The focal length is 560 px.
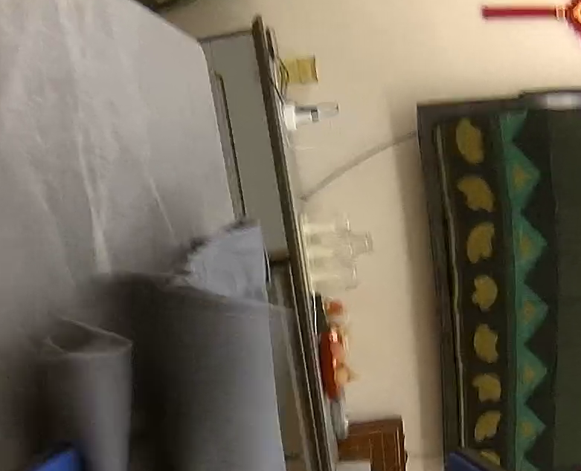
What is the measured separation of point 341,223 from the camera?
161.1 cm

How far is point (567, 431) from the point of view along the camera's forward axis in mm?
1805

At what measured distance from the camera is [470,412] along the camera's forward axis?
5.937ft

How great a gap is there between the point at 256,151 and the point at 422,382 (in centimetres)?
102.7

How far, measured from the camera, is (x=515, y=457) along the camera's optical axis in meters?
1.83

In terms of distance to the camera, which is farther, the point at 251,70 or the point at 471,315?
the point at 471,315

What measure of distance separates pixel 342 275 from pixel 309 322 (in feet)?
0.60

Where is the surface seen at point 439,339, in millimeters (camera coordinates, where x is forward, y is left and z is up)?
(1871, -519, -351)

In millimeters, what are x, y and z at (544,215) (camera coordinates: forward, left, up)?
(1685, -821, 91)

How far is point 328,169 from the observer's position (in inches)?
70.07

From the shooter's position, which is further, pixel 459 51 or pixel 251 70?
pixel 459 51

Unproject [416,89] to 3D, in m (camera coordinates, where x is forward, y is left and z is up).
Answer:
(1.736, -0.402, 0.480)

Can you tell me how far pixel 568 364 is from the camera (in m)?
1.76

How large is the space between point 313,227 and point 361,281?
34.4cm

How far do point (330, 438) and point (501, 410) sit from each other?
652mm

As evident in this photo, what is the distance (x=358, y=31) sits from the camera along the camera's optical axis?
1705mm

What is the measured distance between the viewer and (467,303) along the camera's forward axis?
1.75 meters

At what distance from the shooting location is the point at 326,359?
5.309ft

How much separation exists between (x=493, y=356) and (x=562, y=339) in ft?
0.86

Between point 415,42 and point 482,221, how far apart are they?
612 millimetres

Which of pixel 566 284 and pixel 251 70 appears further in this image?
pixel 566 284
